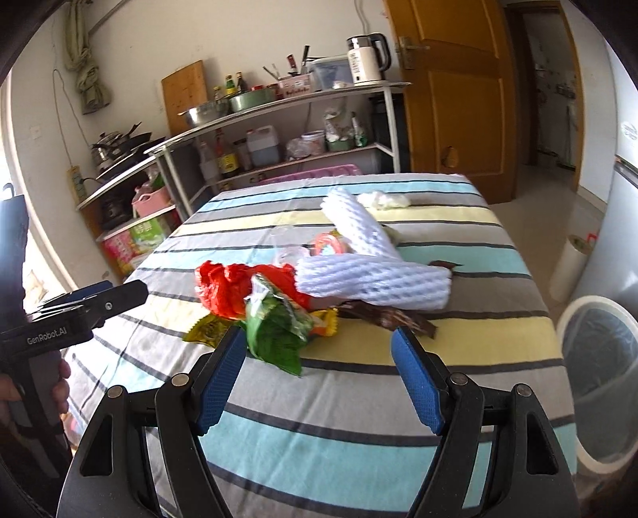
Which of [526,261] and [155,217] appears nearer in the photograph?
[526,261]

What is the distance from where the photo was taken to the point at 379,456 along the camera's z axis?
0.355 ft

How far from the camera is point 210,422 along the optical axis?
2.51 inches

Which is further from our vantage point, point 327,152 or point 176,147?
point 327,152

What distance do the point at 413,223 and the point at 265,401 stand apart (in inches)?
10.13

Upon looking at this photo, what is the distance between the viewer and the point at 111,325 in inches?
9.83

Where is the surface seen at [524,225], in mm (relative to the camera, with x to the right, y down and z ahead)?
(1177, -244, 1009)

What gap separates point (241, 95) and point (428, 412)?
3.749 ft

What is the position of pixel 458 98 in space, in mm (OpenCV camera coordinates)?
(701, -846, 854)

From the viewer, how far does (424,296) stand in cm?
14.8

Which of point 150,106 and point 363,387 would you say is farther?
point 150,106

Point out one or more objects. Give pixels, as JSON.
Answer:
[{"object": "bin", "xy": [598, 383]}]

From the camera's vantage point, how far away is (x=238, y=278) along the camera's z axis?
195 mm

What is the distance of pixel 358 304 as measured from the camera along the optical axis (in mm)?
185

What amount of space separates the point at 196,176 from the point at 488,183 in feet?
5.459

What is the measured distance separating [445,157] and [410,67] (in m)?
0.502

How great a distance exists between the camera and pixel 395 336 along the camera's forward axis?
0.357ft

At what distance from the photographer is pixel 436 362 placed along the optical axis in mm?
81
